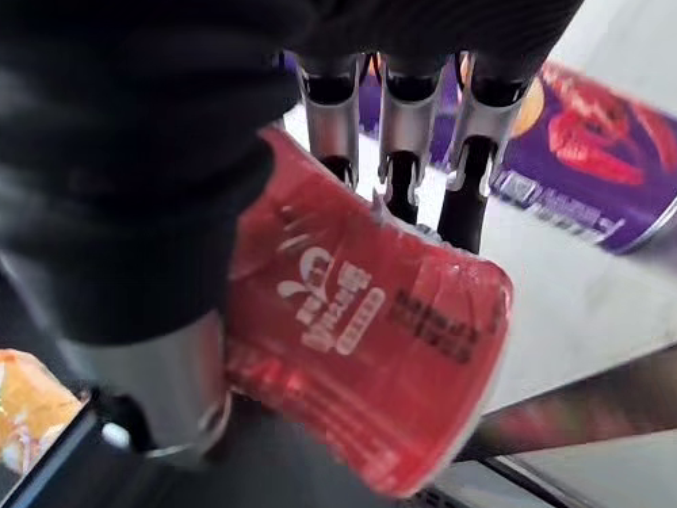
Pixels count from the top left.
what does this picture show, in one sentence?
it's a close-up of a robot hand holding a red packaged container, with a purple can in the background.
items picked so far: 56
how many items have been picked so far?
56 items have been picked so far.
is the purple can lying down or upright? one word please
lying
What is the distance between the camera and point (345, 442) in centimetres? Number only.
8
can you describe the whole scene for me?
a black and silver robotic hand is gripping a red, plastic-wrapped container with white and dark printing on it. behind it, a purple can with red and orange pictures lies on a pale surface. there's a dark area along the bottom, with something orange and white at the lower left.
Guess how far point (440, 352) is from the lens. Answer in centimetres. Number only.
9
